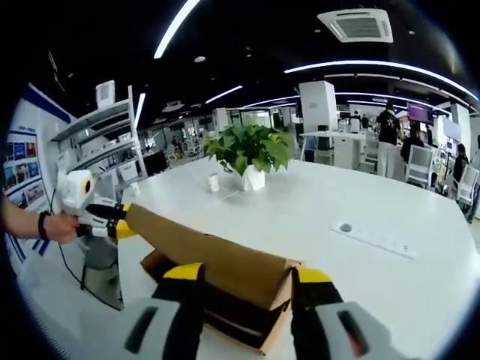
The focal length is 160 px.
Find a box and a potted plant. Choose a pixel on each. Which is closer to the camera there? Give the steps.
Box: at (247, 296), depth: about 9.0 cm
Potted plant: at (252, 149), depth: about 60.6 cm
Comparison: 9.0 < 60.6
Closer to the camera: box
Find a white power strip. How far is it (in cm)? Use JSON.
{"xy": [377, 240], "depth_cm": 31.2}
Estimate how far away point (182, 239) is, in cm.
13.8
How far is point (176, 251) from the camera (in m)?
0.133
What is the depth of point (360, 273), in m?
0.249
